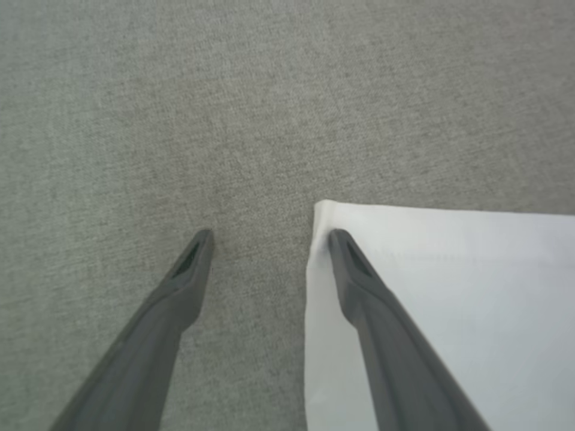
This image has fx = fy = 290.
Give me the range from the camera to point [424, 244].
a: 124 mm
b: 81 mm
a
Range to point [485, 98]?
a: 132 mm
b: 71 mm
a
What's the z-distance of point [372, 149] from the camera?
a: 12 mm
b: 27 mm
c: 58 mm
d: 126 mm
d
